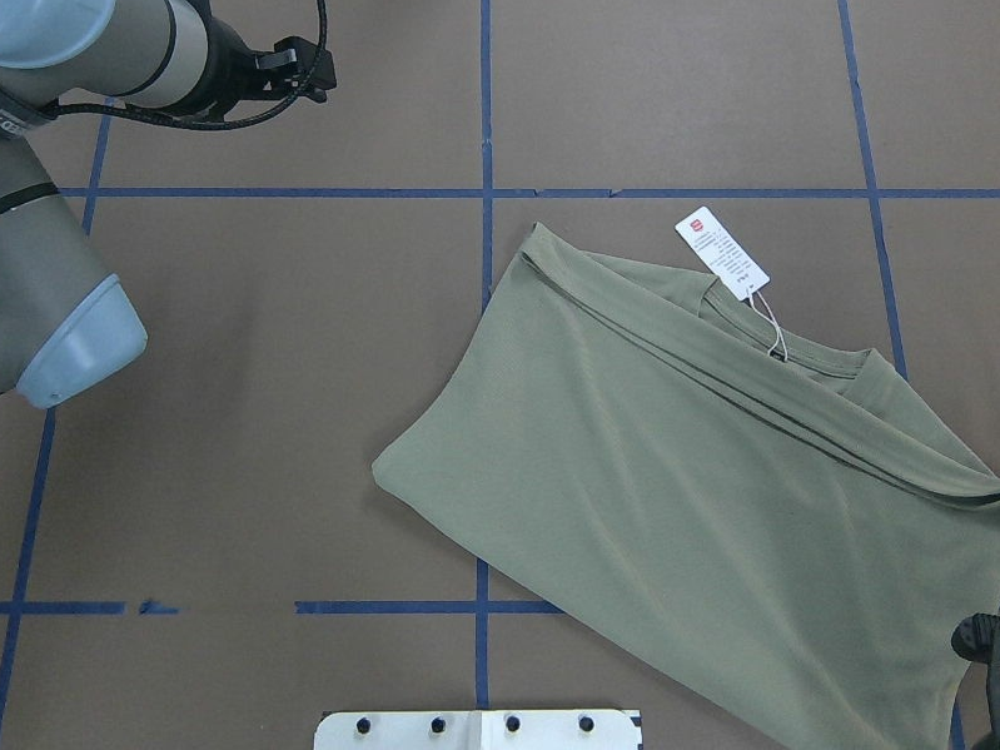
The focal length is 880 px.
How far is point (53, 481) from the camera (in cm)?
79.1
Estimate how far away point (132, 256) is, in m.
0.867
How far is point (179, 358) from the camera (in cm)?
83.0
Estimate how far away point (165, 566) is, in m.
0.764
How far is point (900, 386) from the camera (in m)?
0.823
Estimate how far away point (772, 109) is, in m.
0.939
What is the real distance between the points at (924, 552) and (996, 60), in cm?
55.6
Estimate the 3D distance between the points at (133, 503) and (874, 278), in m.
0.733
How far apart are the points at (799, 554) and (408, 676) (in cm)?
35.3
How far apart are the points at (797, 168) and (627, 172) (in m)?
0.178
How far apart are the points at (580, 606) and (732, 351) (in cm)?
27.2
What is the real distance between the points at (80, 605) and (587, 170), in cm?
62.1
